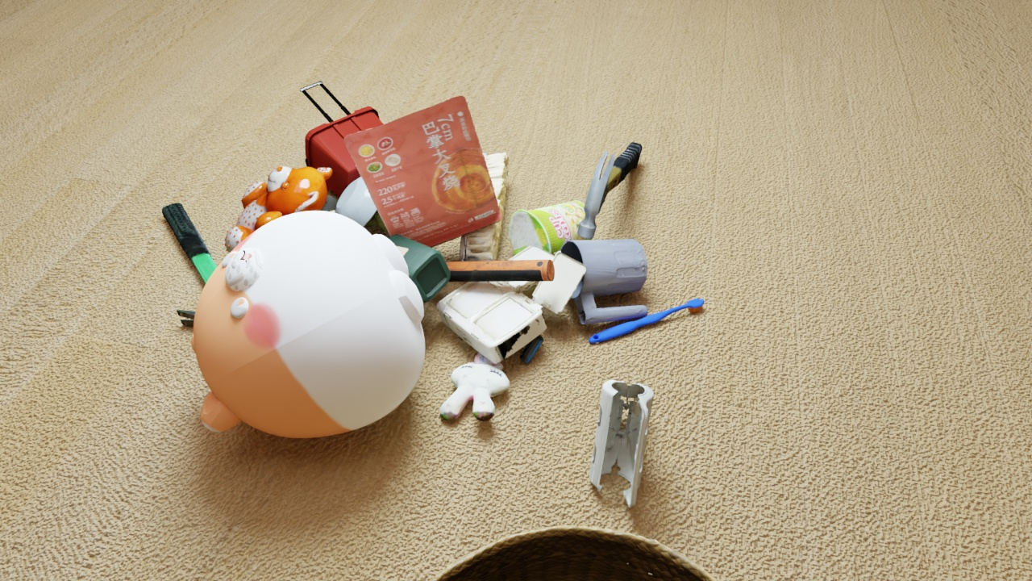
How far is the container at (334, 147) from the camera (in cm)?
128.4
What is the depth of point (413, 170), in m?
0.96
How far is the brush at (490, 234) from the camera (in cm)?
117.7
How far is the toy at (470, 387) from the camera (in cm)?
95.0
